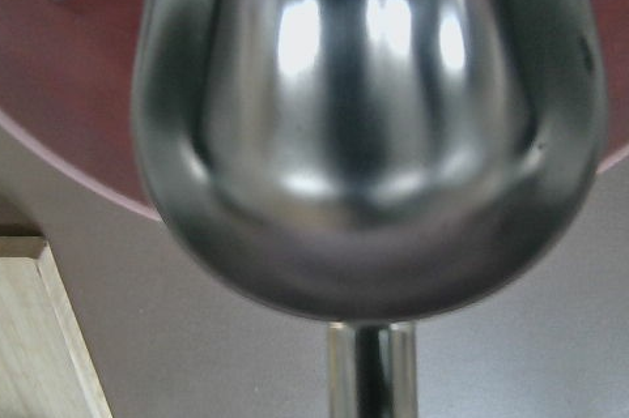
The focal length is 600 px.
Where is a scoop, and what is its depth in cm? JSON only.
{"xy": [369, 137], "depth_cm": 13.4}
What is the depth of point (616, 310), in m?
0.344
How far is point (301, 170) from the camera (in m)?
0.134
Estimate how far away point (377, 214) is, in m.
0.133
